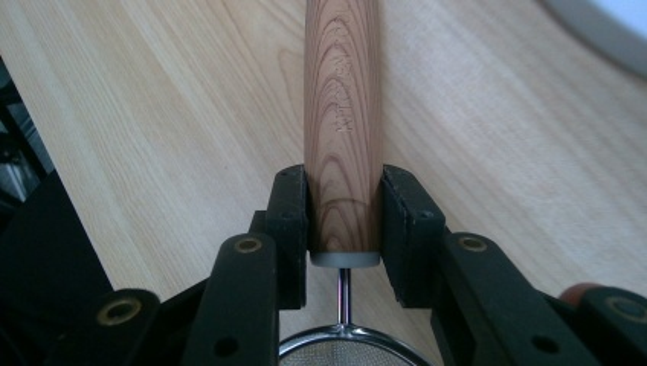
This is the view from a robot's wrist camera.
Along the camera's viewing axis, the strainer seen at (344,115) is 9.2 centimeters out.
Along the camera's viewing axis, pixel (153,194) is 14.9 centimeters out.
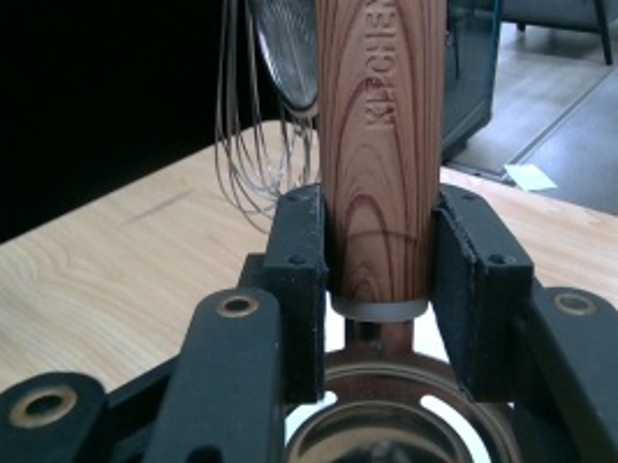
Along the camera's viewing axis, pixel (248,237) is 49.0 centimeters out.
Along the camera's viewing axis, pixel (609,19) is 270.4 centimeters out.
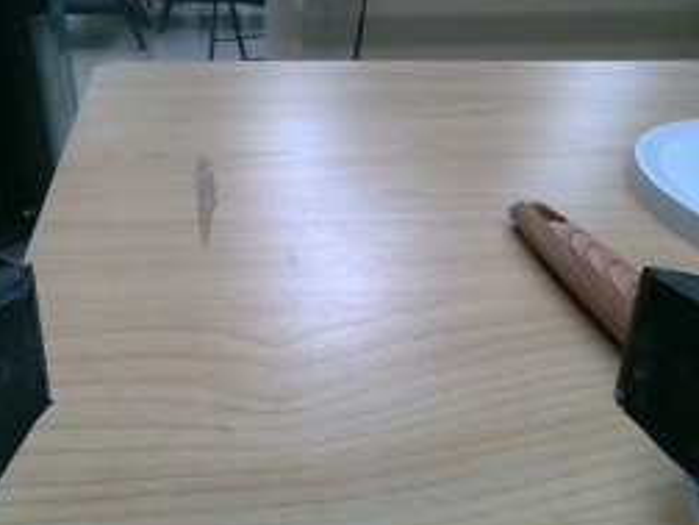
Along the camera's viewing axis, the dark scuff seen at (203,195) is 28.0 centimeters out.
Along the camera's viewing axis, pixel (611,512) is 15.8 centimeters out.
